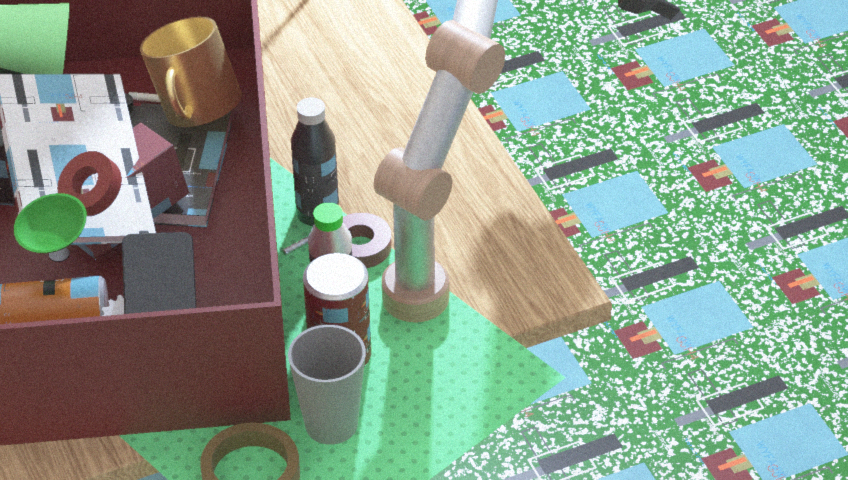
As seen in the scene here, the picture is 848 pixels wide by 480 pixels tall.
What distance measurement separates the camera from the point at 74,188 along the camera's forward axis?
2343mm

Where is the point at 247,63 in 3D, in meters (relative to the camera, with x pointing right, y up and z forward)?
(-0.212, 0.212, 2.682)

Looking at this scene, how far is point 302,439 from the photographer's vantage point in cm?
226.7

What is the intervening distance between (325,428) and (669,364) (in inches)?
41.25

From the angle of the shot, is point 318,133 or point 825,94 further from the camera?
point 825,94

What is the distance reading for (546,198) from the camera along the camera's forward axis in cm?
343.3

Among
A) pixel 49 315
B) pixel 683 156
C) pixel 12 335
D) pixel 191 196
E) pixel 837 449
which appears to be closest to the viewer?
pixel 12 335

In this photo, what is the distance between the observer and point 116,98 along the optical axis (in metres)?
2.45

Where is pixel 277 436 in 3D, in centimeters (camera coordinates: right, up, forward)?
(-14.7, -19.7, 223.9)

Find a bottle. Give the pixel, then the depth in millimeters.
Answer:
[313,160], 2416 millimeters

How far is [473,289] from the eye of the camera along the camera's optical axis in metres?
2.41

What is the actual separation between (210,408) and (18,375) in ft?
0.65

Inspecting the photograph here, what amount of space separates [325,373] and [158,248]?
0.23 m

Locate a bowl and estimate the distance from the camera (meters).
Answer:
[50,223], 2.323 meters

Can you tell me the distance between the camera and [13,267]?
2.44 m

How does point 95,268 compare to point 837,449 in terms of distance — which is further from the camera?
point 837,449

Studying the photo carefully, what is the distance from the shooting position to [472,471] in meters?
3.05

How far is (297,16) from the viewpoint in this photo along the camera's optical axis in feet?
9.02

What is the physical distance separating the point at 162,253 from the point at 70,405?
0.653ft
